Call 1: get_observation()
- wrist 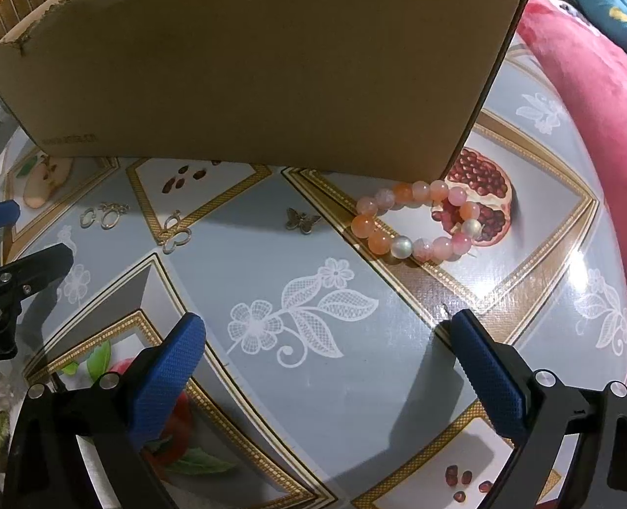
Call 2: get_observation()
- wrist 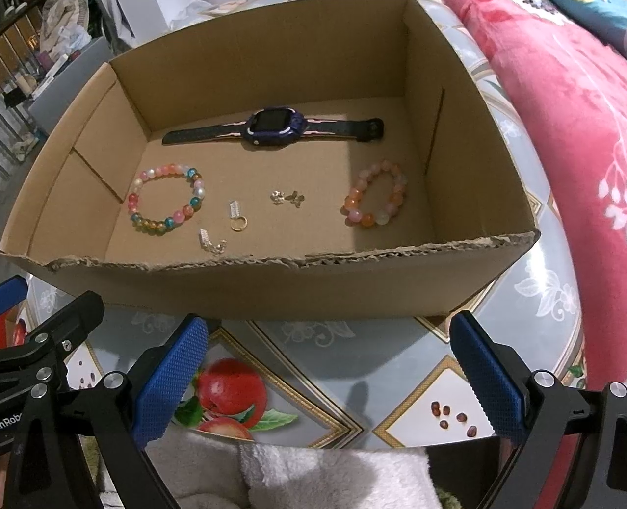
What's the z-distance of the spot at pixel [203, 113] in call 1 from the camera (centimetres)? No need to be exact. Approx. 12 centimetres
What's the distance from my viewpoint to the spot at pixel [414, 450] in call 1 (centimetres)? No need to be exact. Approx. 9 centimetres
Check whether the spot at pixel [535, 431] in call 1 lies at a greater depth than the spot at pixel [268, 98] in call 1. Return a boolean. False
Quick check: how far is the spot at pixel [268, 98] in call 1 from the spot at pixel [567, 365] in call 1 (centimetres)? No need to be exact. Approx. 18 centimetres
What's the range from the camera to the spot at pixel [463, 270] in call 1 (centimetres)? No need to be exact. Approx. 12 centimetres
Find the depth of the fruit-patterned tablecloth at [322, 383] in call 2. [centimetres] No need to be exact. Approx. 17 centimetres
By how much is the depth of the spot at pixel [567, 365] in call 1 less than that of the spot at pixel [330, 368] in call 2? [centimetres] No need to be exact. 8 centimetres
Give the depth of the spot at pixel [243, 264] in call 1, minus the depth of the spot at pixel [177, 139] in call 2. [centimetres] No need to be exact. -16 centimetres
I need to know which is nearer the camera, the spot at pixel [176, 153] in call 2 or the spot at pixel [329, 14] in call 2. The spot at pixel [329, 14] in call 2
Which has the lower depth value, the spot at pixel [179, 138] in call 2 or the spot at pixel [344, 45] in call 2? The spot at pixel [344, 45] in call 2
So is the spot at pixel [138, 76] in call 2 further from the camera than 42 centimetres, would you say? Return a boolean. False
